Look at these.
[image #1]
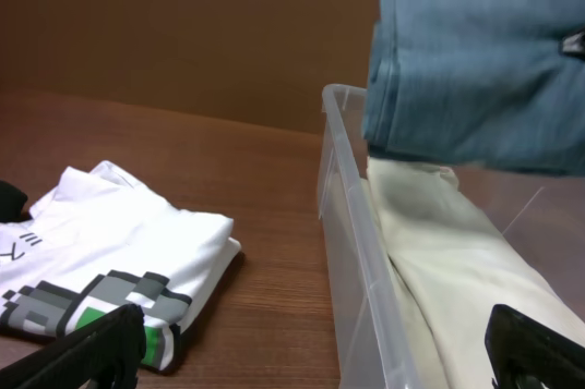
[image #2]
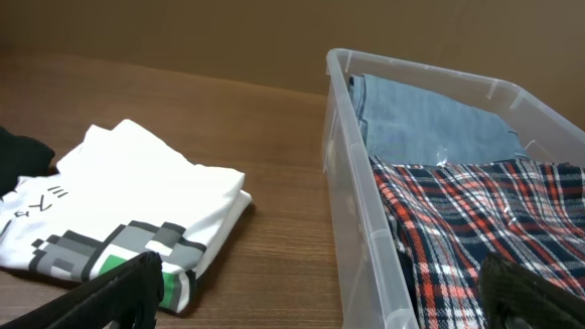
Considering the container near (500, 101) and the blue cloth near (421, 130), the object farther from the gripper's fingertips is the container.
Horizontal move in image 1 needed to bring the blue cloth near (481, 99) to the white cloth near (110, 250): left.
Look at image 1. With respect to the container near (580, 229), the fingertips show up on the left side of the frame.
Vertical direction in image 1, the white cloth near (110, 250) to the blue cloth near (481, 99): up.
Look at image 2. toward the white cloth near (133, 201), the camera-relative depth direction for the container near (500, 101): closer
